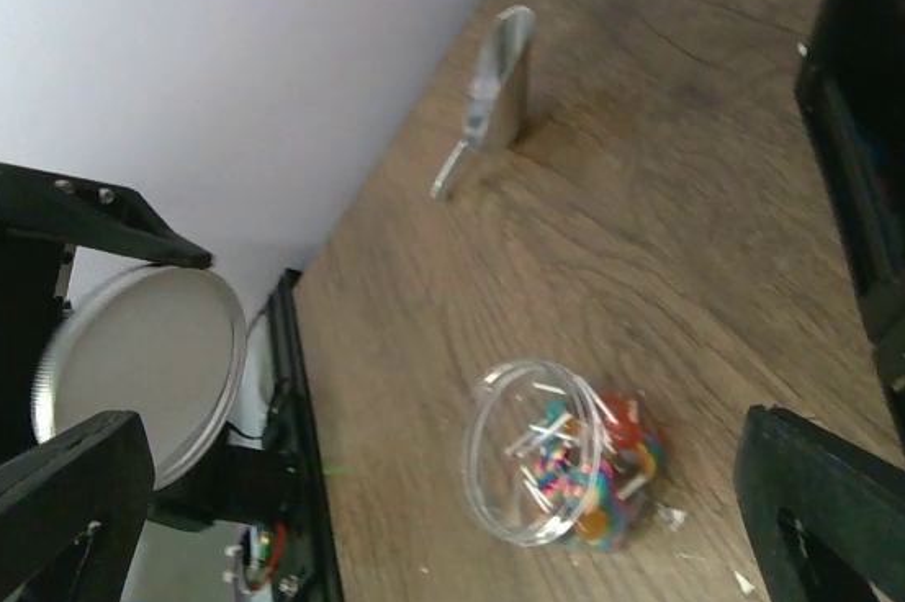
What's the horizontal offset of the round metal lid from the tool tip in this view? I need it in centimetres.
Should be 9.9 cm left.
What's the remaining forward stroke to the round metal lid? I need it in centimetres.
Close to 10.7 cm.
